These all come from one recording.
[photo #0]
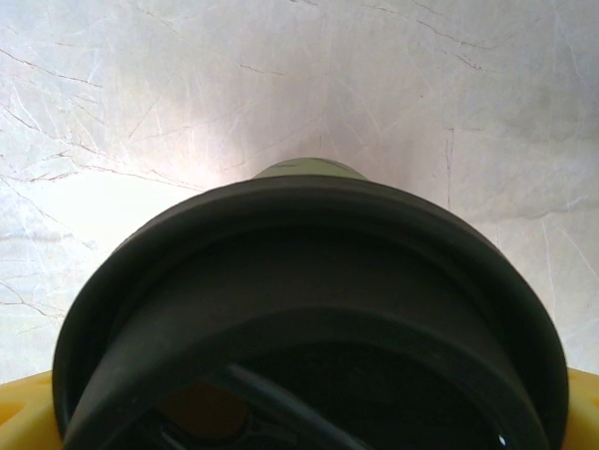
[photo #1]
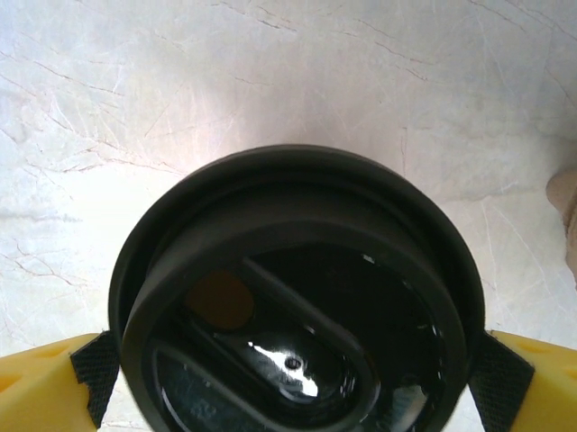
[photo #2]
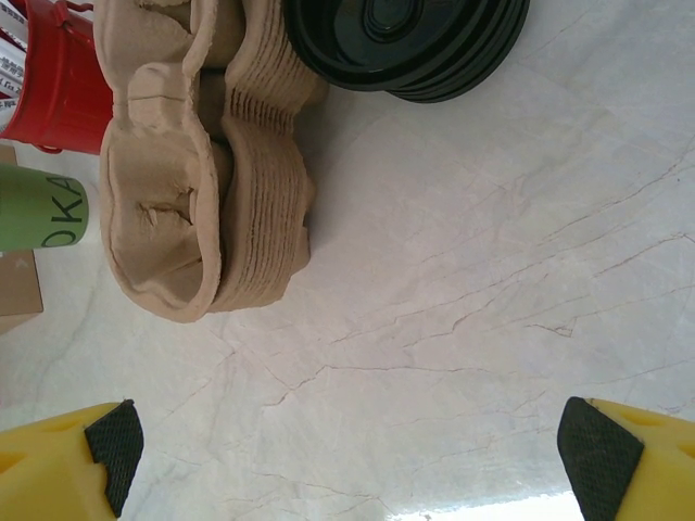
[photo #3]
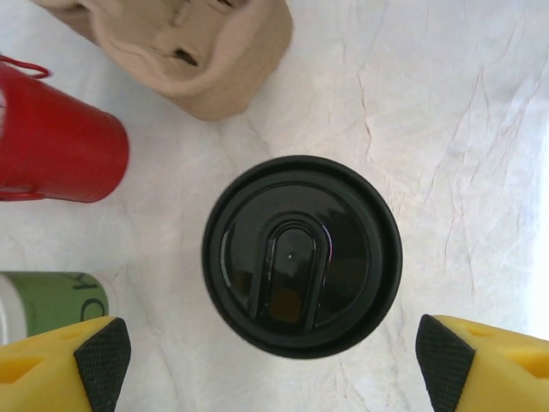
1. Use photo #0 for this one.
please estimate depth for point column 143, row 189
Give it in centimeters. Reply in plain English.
Looking through the camera, point column 143, row 189 is about 16.7 centimeters away.
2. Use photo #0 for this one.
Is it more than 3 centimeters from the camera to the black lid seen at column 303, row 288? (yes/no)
yes
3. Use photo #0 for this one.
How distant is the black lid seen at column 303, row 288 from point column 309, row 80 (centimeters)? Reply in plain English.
Straight-line distance, point column 309, row 80 to the black lid seen at column 303, row 288: 11.8 centimeters.
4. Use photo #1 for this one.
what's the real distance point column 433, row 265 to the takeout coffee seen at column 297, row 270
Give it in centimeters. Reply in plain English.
The real-world distance between point column 433, row 265 and the takeout coffee seen at column 297, row 270 is approximately 2.7 centimeters.
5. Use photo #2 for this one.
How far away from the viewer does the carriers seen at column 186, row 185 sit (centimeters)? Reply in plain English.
The distance between the lens and the carriers seen at column 186, row 185 is 25.6 centimeters.
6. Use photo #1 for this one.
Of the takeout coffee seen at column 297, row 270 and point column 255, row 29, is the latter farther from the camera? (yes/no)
yes
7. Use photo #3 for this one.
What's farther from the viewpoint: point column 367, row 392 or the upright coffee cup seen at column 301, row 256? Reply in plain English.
For point column 367, row 392 versus the upright coffee cup seen at column 301, row 256, the deeper object is point column 367, row 392.
